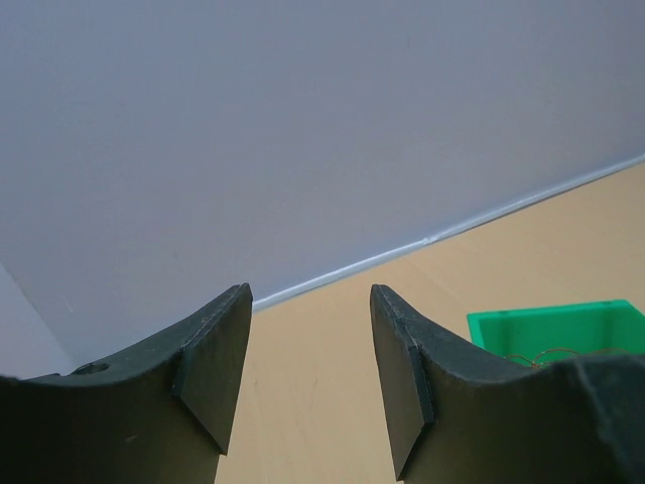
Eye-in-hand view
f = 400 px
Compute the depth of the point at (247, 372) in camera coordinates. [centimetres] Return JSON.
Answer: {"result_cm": 51.9}
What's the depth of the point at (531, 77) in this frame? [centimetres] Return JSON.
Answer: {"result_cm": 65.8}
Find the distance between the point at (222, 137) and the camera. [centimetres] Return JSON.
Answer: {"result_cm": 56.0}
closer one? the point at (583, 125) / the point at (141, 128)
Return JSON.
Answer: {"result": "point at (141, 128)"}
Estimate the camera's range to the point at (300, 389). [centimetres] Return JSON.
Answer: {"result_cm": 46.8}
